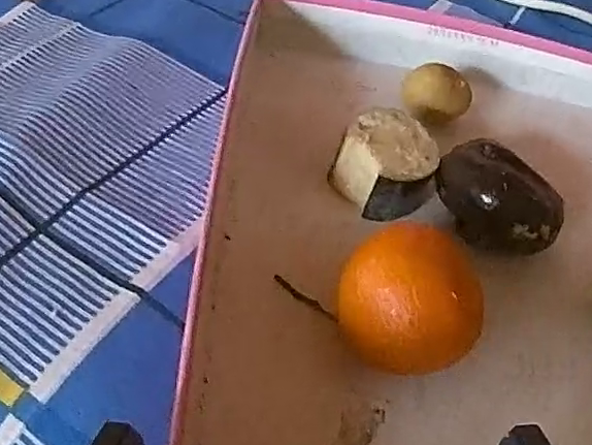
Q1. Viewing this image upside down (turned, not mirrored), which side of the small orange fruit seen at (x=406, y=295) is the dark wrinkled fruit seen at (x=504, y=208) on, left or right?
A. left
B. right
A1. A

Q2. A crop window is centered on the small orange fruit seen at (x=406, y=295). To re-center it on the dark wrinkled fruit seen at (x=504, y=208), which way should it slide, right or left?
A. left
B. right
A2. B

